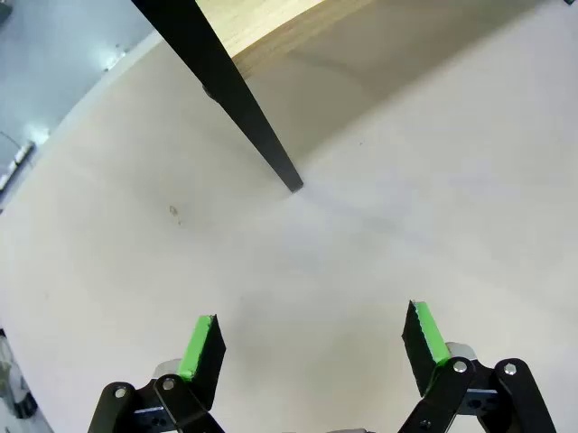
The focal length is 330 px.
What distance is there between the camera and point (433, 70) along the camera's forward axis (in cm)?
24.8

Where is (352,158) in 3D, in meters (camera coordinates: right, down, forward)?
(0.045, -0.059, 0.250)

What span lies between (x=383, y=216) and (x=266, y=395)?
0.171 meters

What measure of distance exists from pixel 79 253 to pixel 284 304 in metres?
0.208

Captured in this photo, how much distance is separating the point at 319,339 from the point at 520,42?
1.170ft

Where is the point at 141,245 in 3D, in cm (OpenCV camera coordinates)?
(-13.5, 1.1, 26.4)

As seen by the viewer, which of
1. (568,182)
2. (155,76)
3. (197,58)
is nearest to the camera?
(197,58)

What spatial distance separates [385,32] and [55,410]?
0.533 m

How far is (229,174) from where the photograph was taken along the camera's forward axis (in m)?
0.260

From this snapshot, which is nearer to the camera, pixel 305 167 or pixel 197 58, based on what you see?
pixel 197 58

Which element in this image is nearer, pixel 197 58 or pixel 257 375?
pixel 197 58

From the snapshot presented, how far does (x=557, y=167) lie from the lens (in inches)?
9.01

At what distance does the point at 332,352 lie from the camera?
0.785 feet

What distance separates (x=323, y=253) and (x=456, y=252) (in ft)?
0.347

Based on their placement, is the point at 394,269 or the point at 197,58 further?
the point at 394,269

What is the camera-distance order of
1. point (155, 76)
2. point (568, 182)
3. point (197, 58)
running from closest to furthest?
point (197, 58) → point (568, 182) → point (155, 76)

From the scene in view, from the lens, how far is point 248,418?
0.792ft

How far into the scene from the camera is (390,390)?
23.2 cm

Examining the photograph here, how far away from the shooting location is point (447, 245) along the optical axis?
0.236m

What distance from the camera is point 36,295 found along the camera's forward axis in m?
0.275

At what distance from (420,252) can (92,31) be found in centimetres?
127.9

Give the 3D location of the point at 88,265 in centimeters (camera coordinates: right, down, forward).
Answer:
(-20.0, 3.1, 26.9)

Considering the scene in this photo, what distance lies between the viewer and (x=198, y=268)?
25.6 cm
